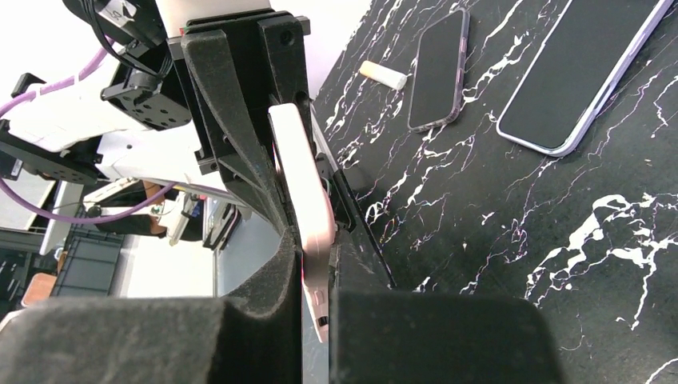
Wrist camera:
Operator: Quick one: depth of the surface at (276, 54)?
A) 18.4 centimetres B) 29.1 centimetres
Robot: A
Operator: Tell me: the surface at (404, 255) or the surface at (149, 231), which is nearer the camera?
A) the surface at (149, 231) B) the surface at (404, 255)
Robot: B
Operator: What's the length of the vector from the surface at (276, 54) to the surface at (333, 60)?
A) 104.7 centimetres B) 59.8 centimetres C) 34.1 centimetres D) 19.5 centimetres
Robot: B
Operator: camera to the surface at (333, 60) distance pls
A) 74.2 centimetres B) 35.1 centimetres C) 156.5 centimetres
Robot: A
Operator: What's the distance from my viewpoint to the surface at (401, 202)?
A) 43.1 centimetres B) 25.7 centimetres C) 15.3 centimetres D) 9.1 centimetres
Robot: A
